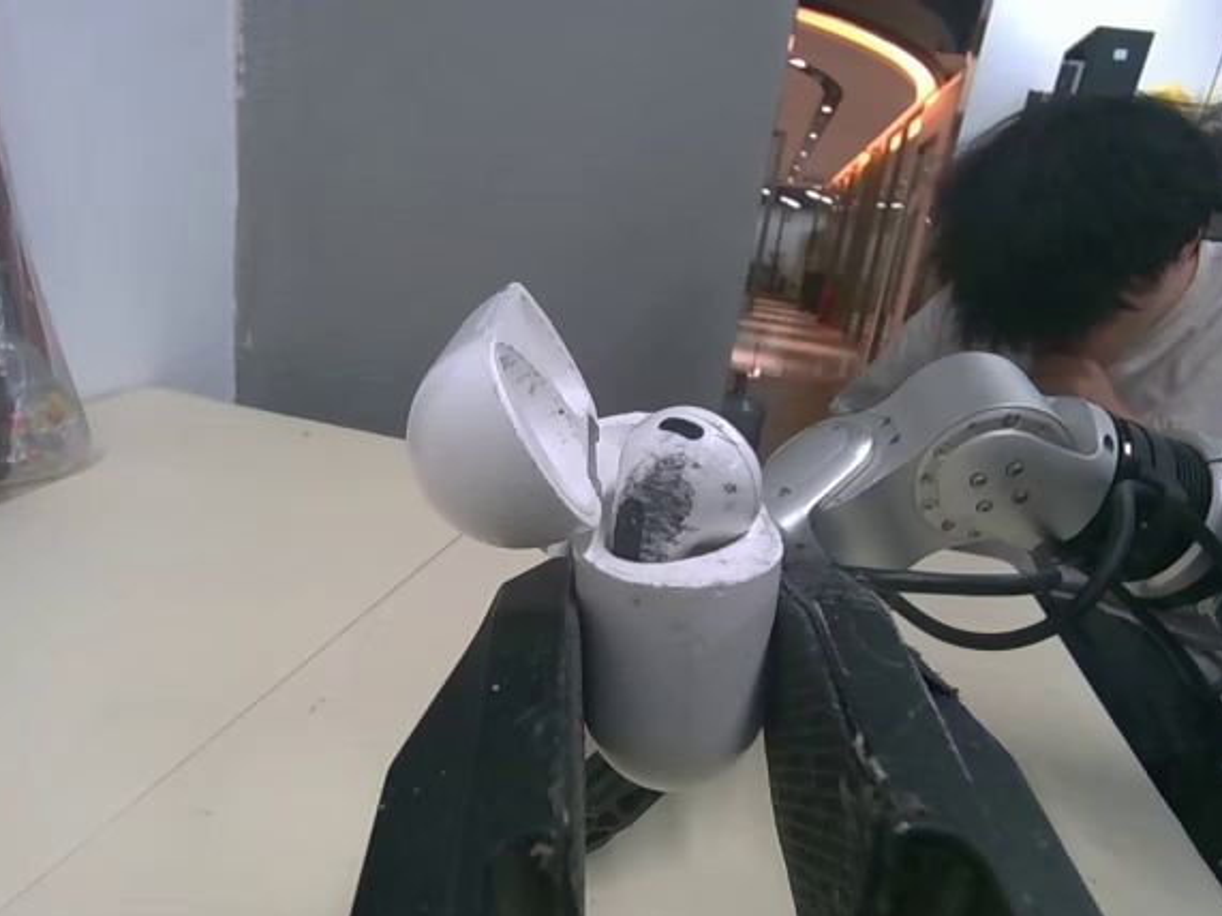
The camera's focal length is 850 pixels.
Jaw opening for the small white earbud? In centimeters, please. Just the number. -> 1.4
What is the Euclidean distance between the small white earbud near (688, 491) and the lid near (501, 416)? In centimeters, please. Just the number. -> 1.8
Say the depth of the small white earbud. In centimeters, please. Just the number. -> 7.7
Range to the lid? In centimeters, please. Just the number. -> 7.2
